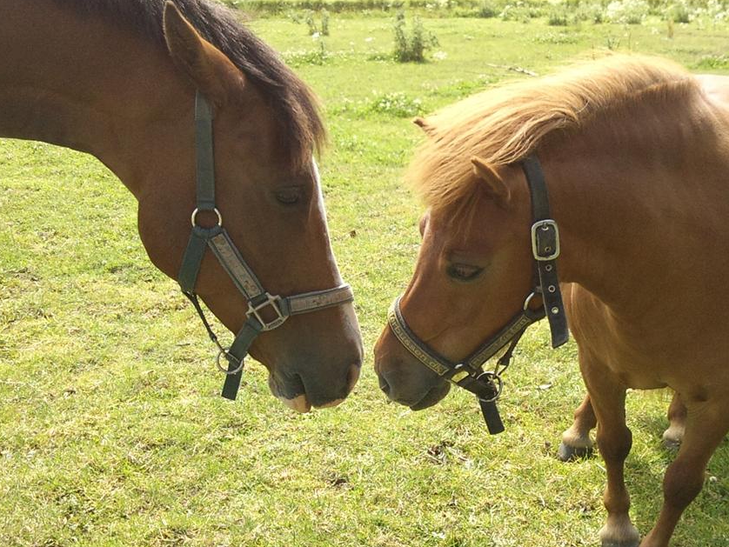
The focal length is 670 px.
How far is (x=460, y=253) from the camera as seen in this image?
2.19 metres

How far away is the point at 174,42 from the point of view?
6.39 ft

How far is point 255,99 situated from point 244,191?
289mm

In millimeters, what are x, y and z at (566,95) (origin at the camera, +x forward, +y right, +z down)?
(2280, 696, -614)

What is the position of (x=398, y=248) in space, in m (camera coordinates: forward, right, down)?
(6.63, 0.34, -0.25)

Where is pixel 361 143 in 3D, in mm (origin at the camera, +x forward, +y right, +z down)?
(9466, -41, -1853)

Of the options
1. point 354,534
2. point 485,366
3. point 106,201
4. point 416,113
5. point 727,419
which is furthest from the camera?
point 416,113

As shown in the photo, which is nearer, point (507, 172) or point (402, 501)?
point (507, 172)

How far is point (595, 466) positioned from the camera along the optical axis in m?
3.83

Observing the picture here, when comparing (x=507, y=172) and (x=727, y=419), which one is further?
(x=727, y=419)

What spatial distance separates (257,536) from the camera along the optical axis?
10.9 ft

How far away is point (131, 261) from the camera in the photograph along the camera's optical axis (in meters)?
6.27

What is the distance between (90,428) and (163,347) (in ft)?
3.29

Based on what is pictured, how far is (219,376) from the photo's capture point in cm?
473

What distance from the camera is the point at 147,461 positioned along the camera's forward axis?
386 cm

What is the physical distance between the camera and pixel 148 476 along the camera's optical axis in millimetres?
3731

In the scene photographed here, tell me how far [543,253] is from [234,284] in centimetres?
102

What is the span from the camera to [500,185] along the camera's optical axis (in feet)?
6.73

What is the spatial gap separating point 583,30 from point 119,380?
20.6 m

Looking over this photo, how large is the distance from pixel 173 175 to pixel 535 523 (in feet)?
8.36

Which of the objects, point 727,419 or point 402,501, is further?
point 402,501

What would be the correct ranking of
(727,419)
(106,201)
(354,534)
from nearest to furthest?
(727,419), (354,534), (106,201)

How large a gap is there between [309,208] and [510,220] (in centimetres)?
66
